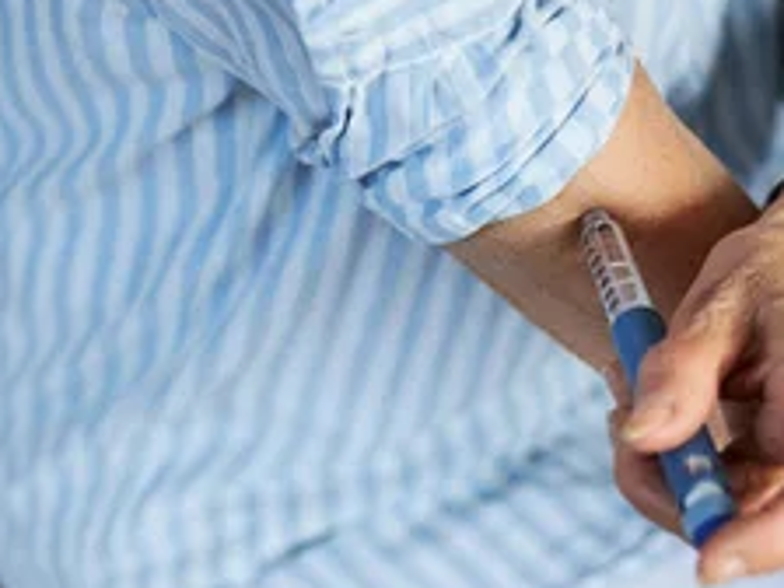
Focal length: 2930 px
Question: How far is the blue insulin pen seen at (635, 348) from me, looking through this camera?
Answer: 1068 millimetres

Question: Is the breadth of the pen barrel seen at (684, 456) smaller than 7.9 millimetres?
Answer: No

Question: Give me the width of the blue insulin pen seen at (635, 348), please.
Answer: 20 millimetres

Question: The pen barrel seen at (684, 456) is how far from the camera?
Answer: 1029 millimetres

